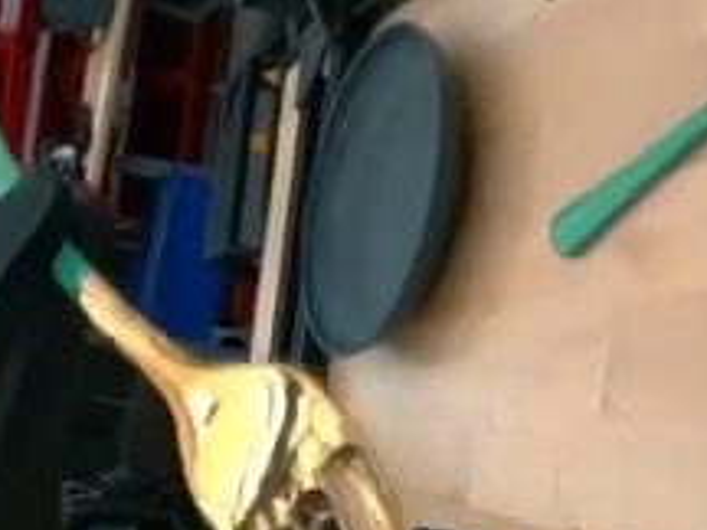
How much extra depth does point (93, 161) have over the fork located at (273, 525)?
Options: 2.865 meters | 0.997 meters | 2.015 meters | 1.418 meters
2.865 meters

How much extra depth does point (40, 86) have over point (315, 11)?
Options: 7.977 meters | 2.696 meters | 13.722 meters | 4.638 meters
2.696 meters

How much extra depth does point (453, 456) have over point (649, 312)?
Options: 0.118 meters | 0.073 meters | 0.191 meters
0.118 meters

